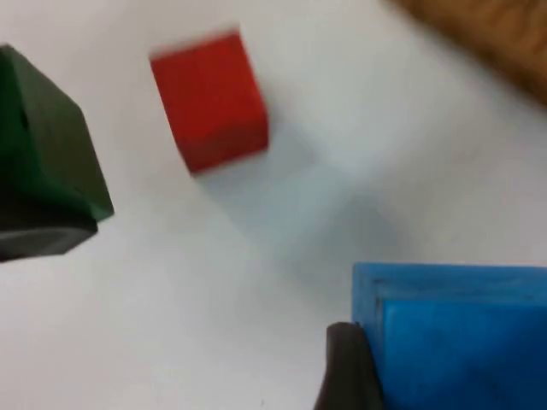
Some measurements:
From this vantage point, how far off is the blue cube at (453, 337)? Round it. approximately 4 inches
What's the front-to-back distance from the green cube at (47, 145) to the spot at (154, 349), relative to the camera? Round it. approximately 5 inches
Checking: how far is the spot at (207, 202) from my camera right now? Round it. approximately 13 inches
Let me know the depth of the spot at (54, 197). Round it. approximately 6 inches
